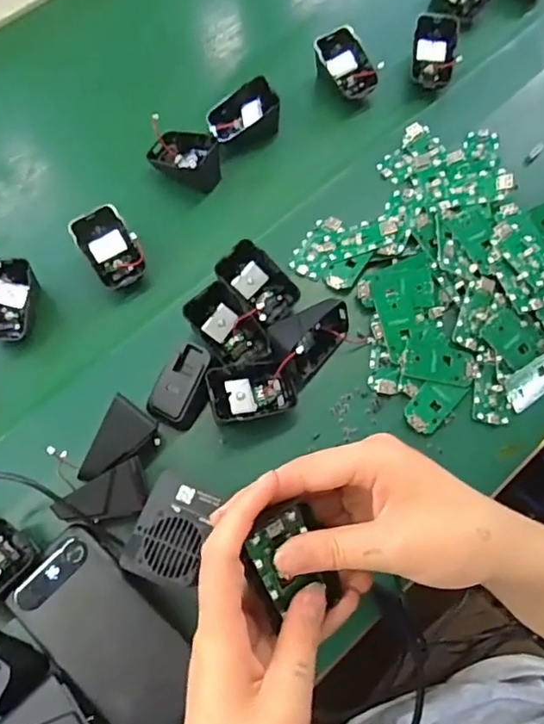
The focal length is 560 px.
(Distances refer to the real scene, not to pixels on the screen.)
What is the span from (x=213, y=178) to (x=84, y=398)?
242mm

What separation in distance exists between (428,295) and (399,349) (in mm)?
57

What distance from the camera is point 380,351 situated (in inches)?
18.77

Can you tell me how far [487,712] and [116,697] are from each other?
247 mm

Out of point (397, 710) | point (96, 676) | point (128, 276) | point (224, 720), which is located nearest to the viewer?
point (224, 720)

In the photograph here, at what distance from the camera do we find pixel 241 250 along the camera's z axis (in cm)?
47.0

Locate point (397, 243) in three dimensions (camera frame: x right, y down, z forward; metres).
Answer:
(0.110, -0.104, 0.496)

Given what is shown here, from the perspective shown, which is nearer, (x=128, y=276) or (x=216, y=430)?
(x=216, y=430)

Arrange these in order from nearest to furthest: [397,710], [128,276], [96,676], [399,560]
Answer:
[399,560]
[96,676]
[397,710]
[128,276]

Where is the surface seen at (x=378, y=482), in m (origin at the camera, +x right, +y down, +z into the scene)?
(0.052, 0.059, 0.272)

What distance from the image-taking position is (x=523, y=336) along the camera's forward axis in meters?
0.473

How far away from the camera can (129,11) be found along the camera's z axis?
754mm

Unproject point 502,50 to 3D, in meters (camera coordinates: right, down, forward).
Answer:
(0.244, -0.330, 0.610)

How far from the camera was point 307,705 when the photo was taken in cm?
24.6

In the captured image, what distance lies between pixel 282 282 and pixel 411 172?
0.579 feet

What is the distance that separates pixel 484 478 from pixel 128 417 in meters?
0.282

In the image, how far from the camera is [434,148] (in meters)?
0.549

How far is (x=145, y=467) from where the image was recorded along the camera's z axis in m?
0.433

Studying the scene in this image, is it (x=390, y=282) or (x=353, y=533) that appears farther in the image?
(x=390, y=282)

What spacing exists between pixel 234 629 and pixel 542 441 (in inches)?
12.76

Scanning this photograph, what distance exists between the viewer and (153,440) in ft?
1.456

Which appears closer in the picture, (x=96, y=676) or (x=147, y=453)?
(x=96, y=676)

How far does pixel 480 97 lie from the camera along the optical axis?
0.578 metres
